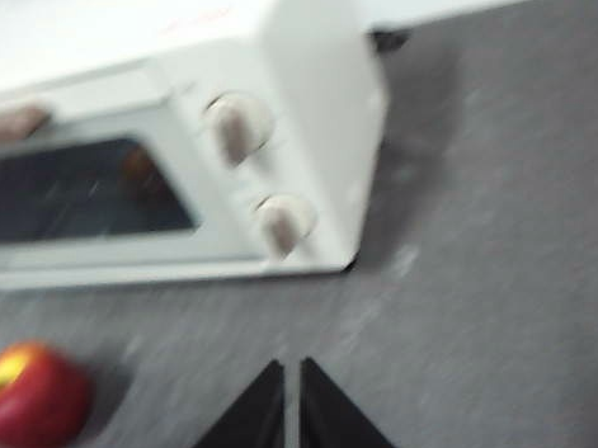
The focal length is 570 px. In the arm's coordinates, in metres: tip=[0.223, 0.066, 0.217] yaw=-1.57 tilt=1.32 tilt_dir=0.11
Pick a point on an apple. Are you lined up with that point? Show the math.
Apple: pixel (29, 397)
Going straight down, the gripper lands: below the image
Error right in the image ~ -0.224 m
Error up in the image ~ 0.145 m
Image right, in the arm's axes = (cos(yaw), sin(yaw)) = (cos(-1.57), sin(-1.57)) = (0.001, -1.000)
Image up, in the arm's axes = (-sin(yaw), cos(yaw)) = (1.000, 0.001)
Move = error right * image right + error up * image up = -0.224 * (0.001, -1.000) + 0.145 * (1.000, 0.001) = (0.145, 0.224) m
Goal = tip + move = (0.223, 0.066) + (0.145, 0.224) = (0.368, 0.290) m
Length of the move = sqrt(0.145**2 + 0.224**2) = 0.267 m
Lined up (within 0.02 m)? 0.267 >= 0.02, so no
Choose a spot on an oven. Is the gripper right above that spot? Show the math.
Oven: pixel (146, 179)
Going straight down, the gripper lands: below the image
Error right in the image ~ -0.126 m
Error up in the image ~ 0.244 m
Image right, in the arm's axes = (cos(yaw), sin(yaw)) = (cos(-1.57), sin(-1.57)) = (0.001, -1.000)
Image up, in the arm's axes = (-sin(yaw), cos(yaw)) = (1.000, 0.001)
Move = error right * image right + error up * image up = -0.126 * (0.001, -1.000) + 0.244 * (1.000, 0.001) = (0.244, 0.126) m
Goal = tip + move = (0.223, 0.066) + (0.244, 0.126) = (0.467, 0.192) m
Length of the move = sqrt(0.244**2 + 0.126**2) = 0.275 m
Lined up (within 0.02 m)? 0.275 >= 0.02, so no
